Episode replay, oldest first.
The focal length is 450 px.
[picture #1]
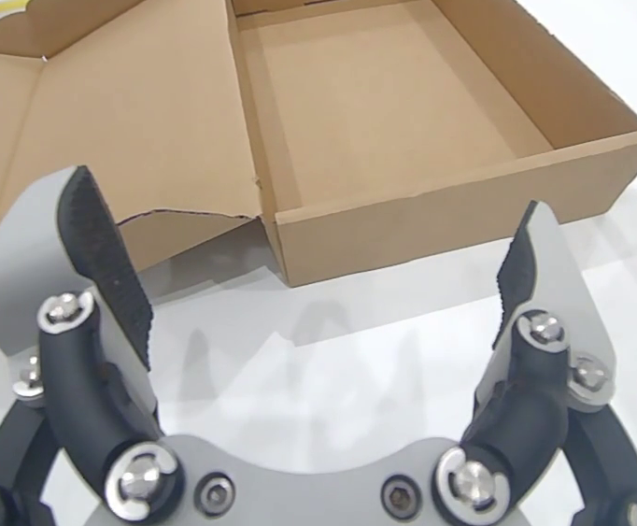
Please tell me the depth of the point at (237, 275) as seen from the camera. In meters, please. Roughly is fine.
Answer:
0.28 m.
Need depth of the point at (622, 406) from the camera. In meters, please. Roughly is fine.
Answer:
0.23 m.
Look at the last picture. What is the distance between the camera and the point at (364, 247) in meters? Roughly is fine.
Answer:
0.26 m.
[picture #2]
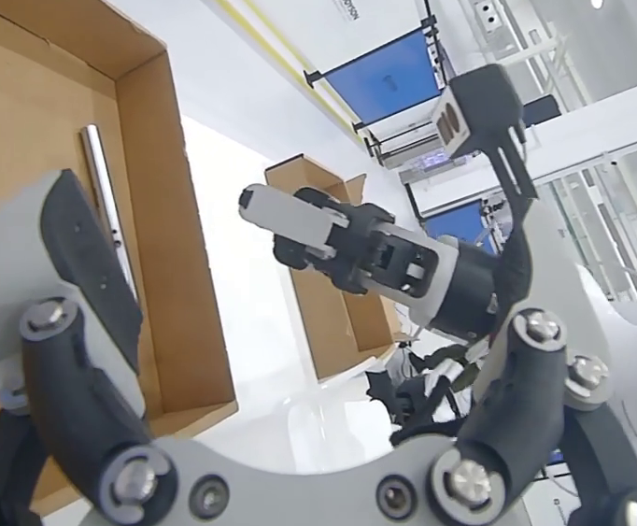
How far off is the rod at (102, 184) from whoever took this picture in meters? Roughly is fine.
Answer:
0.34 m.
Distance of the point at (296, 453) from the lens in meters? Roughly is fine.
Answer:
0.55 m.
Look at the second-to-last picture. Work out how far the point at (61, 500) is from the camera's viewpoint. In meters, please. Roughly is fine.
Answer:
0.22 m.
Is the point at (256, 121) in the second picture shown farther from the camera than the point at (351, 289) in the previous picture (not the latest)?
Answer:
Yes.
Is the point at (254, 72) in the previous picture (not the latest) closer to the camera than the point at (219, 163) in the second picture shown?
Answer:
Yes.
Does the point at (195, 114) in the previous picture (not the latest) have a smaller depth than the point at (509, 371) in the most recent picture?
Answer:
No.
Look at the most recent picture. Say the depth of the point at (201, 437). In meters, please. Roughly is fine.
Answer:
0.41 m.
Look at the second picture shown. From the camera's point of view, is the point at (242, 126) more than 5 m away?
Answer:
No.
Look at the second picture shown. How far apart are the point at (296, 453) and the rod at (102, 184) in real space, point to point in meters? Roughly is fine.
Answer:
0.38 m.
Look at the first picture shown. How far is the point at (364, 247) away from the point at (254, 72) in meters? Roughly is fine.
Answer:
0.23 m.
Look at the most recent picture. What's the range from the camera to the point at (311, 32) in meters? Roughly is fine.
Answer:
2.80 m.
